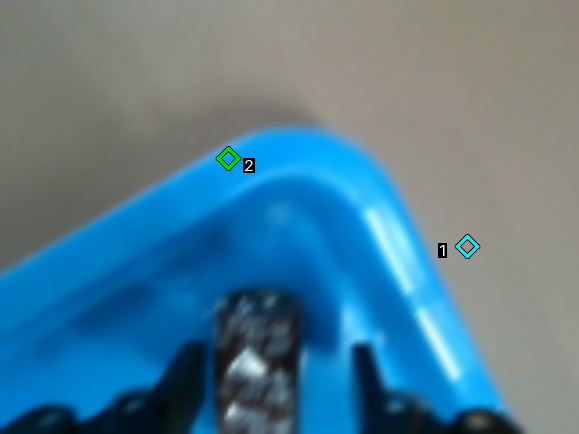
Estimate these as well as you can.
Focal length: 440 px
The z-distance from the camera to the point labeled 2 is 11.5cm.
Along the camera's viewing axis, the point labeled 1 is 16.6cm out.
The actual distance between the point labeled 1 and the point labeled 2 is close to 10.1cm.
